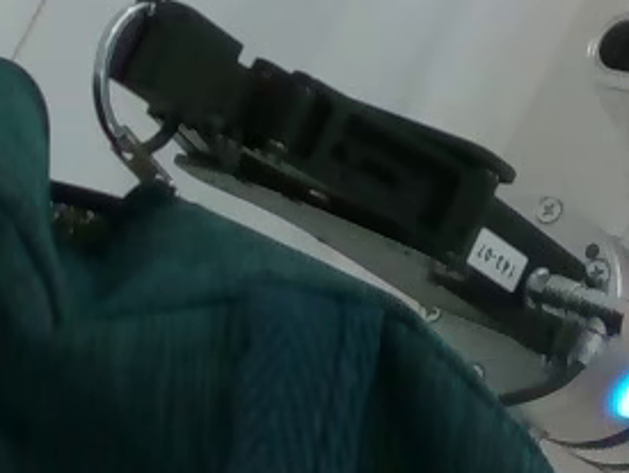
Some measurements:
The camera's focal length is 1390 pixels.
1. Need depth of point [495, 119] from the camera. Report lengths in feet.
Around 5.2 ft.
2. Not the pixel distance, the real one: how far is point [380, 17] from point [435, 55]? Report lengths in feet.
Around 0.6 ft.
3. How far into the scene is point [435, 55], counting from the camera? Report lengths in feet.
Around 4.2 ft.
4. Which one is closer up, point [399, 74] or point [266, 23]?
Point [266, 23].
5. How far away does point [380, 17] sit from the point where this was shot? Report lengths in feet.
Around 3.7 ft.
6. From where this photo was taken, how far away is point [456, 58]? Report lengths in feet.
Around 4.4 ft.
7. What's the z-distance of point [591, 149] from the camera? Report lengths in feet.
Around 5.4 ft.
